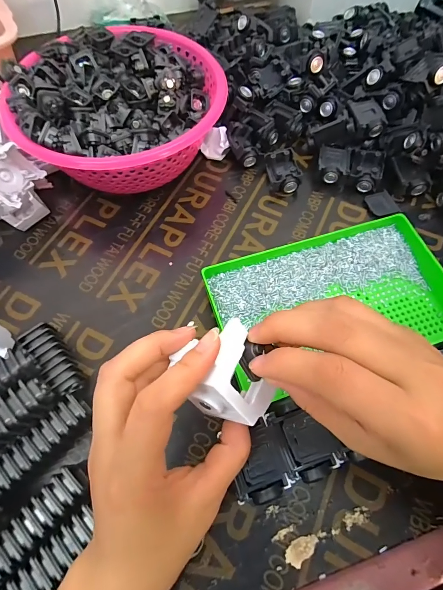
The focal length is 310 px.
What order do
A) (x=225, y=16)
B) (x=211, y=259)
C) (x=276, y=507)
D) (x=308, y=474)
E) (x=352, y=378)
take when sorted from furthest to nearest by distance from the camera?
(x=225, y=16), (x=211, y=259), (x=276, y=507), (x=308, y=474), (x=352, y=378)

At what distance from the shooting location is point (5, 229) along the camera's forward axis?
1.307ft

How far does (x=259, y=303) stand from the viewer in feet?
1.10

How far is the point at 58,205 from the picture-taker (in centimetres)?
41.8

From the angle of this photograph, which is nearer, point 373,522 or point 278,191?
point 373,522

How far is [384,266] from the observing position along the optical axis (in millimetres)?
357

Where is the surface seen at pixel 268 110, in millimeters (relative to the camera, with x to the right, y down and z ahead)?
(68, -267, 454)

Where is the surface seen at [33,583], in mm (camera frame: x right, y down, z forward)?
(-137, 211, 229)

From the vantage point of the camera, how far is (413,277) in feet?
1.16

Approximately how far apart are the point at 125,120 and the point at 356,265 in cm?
32.1

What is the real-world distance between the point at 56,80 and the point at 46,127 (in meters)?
0.10

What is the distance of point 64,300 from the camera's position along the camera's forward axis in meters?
0.36

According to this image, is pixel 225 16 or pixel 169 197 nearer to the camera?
pixel 169 197

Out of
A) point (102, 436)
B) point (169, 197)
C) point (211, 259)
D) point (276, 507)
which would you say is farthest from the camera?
point (169, 197)

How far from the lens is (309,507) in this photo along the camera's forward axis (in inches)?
10.72

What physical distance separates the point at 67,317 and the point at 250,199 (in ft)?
0.89

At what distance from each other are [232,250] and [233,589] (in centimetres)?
32.0

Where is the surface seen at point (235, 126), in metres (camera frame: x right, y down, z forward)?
(0.019, -0.231, 0.433)

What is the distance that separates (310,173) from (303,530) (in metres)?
0.42

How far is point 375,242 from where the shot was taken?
0.36 meters

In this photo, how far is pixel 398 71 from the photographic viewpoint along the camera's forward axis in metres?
0.41

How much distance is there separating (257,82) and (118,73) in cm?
19.0
